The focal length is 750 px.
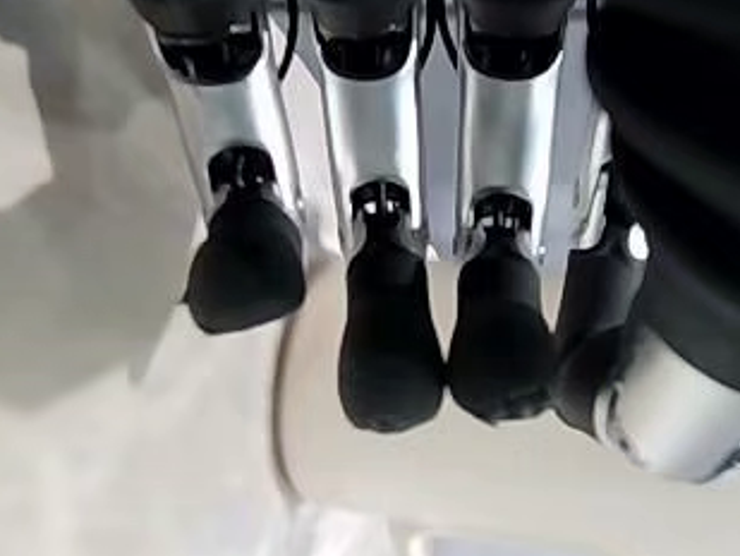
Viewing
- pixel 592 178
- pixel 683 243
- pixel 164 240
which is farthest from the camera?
pixel 164 240

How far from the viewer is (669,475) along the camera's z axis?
105 mm

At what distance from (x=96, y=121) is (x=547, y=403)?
0.092 m

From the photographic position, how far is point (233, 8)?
98 millimetres

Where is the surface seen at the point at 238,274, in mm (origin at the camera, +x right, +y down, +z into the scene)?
(-21, 0, 125)

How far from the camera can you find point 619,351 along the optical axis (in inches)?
4.03

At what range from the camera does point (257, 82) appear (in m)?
0.128

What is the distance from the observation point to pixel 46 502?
5.10 inches

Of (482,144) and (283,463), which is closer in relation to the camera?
(482,144)

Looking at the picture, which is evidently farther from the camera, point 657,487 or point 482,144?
point 657,487

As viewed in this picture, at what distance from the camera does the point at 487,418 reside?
0.434 feet

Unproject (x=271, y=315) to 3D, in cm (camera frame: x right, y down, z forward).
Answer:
(-1.7, 0.7, 13.1)

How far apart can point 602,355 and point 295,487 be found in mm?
151

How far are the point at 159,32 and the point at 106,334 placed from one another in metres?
0.056

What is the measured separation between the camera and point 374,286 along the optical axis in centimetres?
14.0

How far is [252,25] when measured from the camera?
0.121 metres

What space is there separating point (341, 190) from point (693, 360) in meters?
0.099
